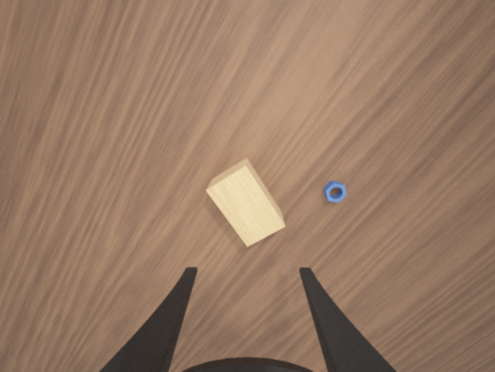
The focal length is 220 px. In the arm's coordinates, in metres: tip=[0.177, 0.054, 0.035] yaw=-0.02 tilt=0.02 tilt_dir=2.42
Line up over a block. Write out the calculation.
Block: at (246, 202)
Where the gripper would land: (249, 238)
Error right in the picture: about -0.001 m
Error up in the picture: about 0.040 m
Picture right, in the arm's axes = (cos(yaw), sin(yaw)) = (cos(-0.02), sin(-0.02)) = (1.000, -0.020)
Picture up, in the arm's axes = (-sin(yaw), cos(yaw)) = (0.020, 1.000)
Move = error right * picture right + error up * picture up = -0.001 * (1.000, -0.020) + 0.040 * (0.020, 1.000) = (0.000, 0.040) m
Goal = tip + move = (0.177, 0.054) + (0.000, 0.040) = (0.177, 0.094) m
Distance to move = sqrt(0.000^2 + 0.040^2) = 0.040 m
Already lined up (within 0.02 m)? 0.040 >= 0.02, so no
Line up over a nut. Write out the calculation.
Nut: at (336, 196)
Where the gripper would land: (249, 238)
Error right in the picture: about 0.062 m
Error up in the picture: about 0.037 m
Picture right, in the arm's axes = (cos(yaw), sin(yaw)) = (cos(-0.02), sin(-0.02)) = (1.000, -0.020)
Picture up, in the arm's axes = (-sin(yaw), cos(yaw)) = (0.020, 1.000)
Move = error right * picture right + error up * picture up = 0.062 * (1.000, -0.020) + 0.037 * (0.020, 1.000) = (0.063, 0.036) m
Goal = tip + move = (0.177, 0.054) + (0.063, 0.036) = (0.240, 0.090) m
Distance to move = sqrt(0.063^2 + 0.036^2) = 0.073 m
Already lined up (within 0.02 m)? 0.073 >= 0.02, so no
